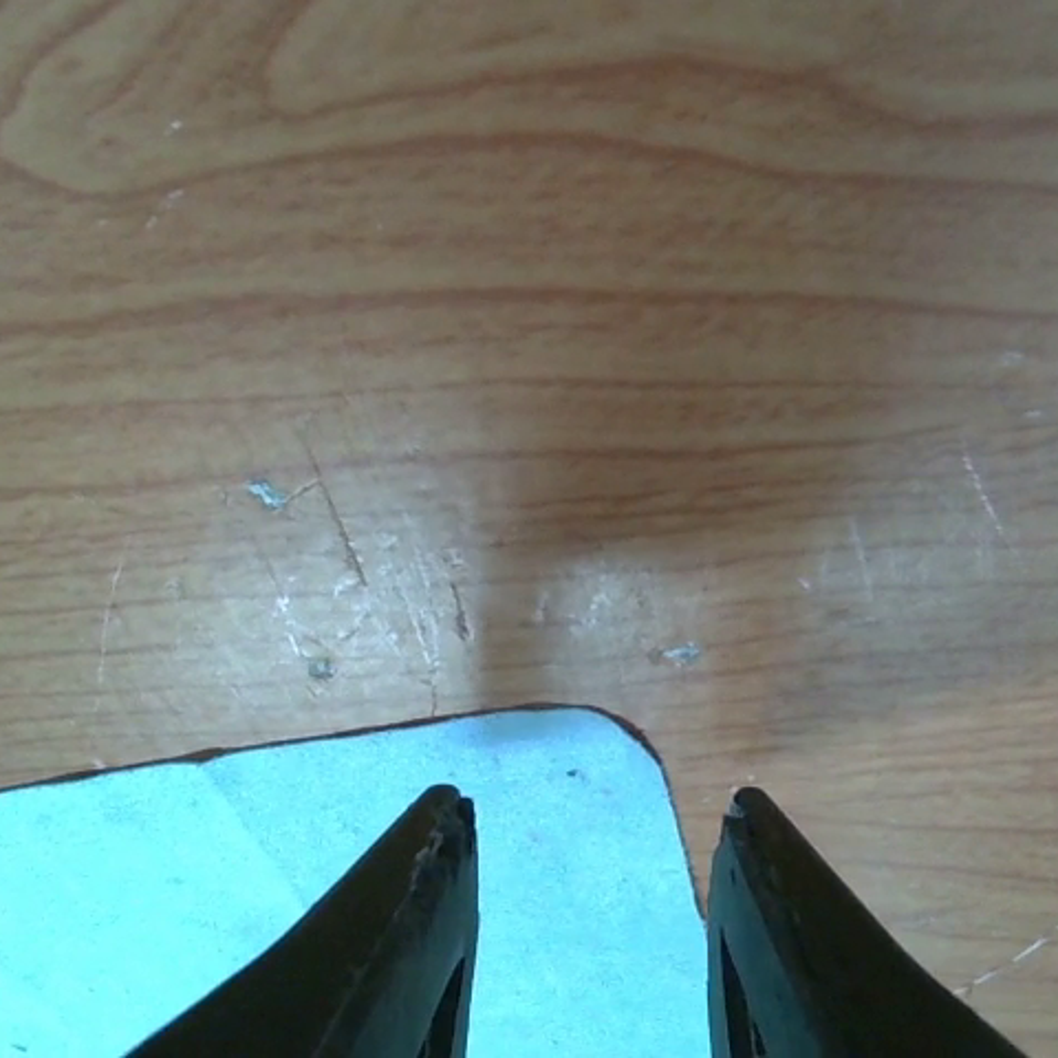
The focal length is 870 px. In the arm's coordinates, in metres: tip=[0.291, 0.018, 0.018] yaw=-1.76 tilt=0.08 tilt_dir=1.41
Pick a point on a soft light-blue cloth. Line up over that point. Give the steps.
Soft light-blue cloth: at (58, 915)
Spot straight below the gripper: (603, 753)
Error right in the image ≈ -0.082 m
Error up in the image ≈ -0.038 m
Image right, in the arm's axes = (cos(yaw), sin(yaw)) = (cos(-1.76), sin(-1.76)) = (-0.188, -0.982)
Image up, in the arm's axes = (-sin(yaw), cos(yaw)) = (0.982, -0.188)
Move = error right · image right + error up · image up = -0.082 · (-0.188, -0.982) + (-0.038) · (0.982, -0.188) = (-0.022, 0.088) m
Target = tip + move = (0.291, 0.018) + (-0.022, 0.088) = (0.269, 0.106) m
Length of the move = √((-0.022)² + 0.088²) = 0.091 m
Lined up to begin with (within 0.02 m)? 0.091 ≥ 0.02, so no
